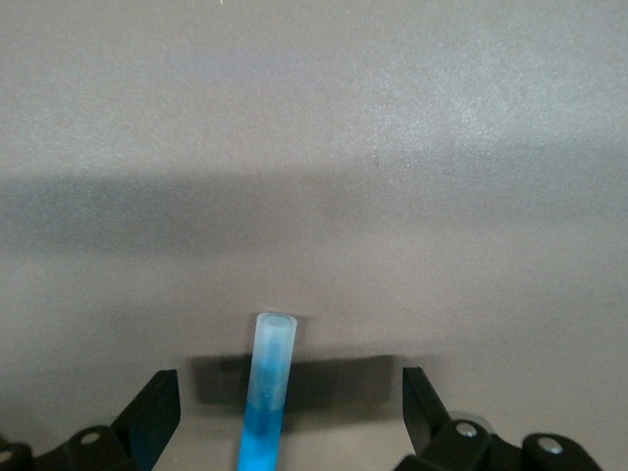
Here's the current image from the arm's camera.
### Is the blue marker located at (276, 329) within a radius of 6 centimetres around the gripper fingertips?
yes

